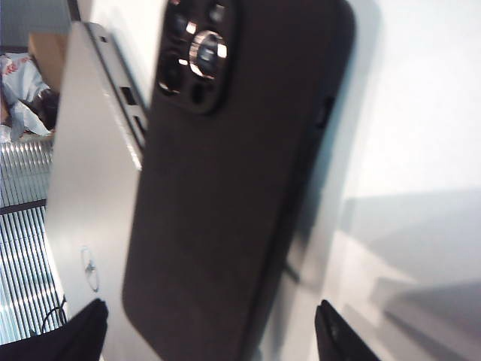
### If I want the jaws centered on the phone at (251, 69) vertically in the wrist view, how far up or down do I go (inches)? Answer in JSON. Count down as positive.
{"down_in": -2.1}

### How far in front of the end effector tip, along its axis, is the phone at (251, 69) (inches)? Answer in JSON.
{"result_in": 2.0}

